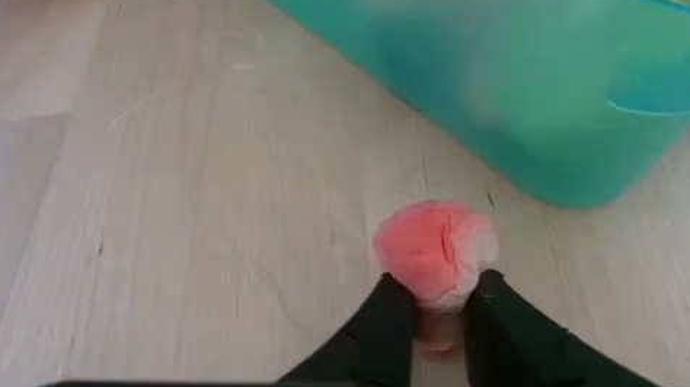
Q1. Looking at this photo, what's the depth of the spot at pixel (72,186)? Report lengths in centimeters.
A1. about 14.6 cm

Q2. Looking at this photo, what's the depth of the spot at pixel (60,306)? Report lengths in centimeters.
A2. about 12.5 cm

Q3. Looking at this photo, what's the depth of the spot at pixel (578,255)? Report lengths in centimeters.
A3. about 11.3 cm

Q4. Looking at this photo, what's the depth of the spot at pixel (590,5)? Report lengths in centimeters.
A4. about 7.0 cm

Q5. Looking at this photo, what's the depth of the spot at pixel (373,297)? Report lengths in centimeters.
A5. about 8.9 cm

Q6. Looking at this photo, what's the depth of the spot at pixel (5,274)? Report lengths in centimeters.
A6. about 13.2 cm

